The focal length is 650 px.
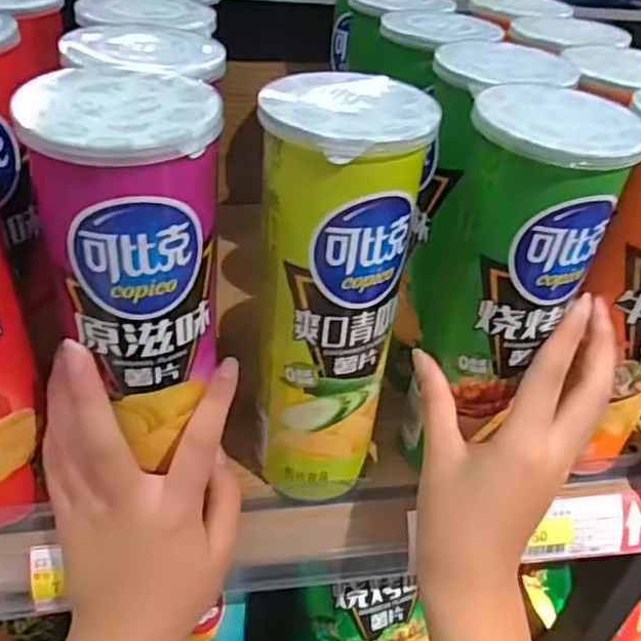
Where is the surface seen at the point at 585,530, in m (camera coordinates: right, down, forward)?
(0.156, 0.124, 0.382)

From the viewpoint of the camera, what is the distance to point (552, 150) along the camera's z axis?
243 mm

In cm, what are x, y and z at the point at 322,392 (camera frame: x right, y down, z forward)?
(0.1, 3.4, 30.6)

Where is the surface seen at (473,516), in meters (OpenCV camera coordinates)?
(0.068, 0.087, 0.287)

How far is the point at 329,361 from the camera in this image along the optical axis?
29.5cm

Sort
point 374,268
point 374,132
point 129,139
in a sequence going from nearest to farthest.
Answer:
point 129,139 → point 374,132 → point 374,268

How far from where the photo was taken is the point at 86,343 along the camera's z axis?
0.269 metres

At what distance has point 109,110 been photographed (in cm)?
22.7

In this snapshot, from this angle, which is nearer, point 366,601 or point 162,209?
point 162,209

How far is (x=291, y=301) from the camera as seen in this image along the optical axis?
27.9 centimetres

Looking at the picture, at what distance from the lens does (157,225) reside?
233 mm

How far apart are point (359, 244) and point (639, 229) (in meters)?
0.137

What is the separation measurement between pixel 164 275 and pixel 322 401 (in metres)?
0.103

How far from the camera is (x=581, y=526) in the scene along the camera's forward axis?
0.382 metres

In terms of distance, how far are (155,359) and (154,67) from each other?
12.1 cm

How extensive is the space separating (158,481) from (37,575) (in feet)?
0.295

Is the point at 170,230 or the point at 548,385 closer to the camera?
the point at 170,230

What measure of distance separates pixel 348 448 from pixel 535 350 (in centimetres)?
10.7

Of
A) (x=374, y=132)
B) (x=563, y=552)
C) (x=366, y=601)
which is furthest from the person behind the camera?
(x=366, y=601)

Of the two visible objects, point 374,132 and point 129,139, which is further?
point 374,132

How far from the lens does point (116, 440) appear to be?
11.17 inches

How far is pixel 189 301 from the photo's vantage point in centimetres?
26.5

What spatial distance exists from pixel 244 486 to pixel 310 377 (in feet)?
0.318
